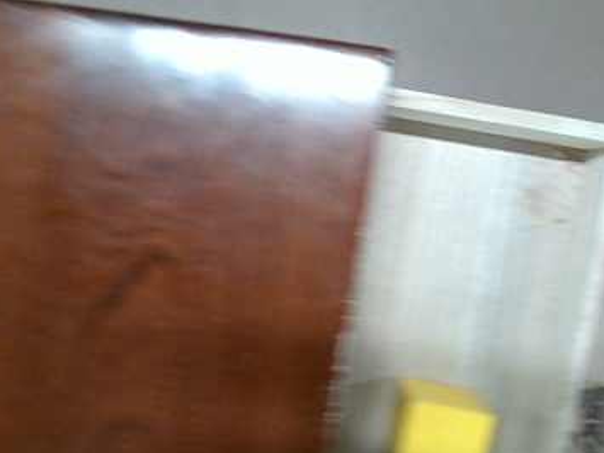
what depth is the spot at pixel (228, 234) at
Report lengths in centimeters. 32.7cm.
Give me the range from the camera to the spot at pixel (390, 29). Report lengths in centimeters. 52.5cm.
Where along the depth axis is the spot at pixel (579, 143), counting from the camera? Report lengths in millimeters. 380mm.
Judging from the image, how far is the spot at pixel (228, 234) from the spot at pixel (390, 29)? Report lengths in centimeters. 27.5cm.
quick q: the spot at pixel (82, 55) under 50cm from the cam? Yes.
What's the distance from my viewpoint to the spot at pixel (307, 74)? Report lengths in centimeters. 32.2cm.
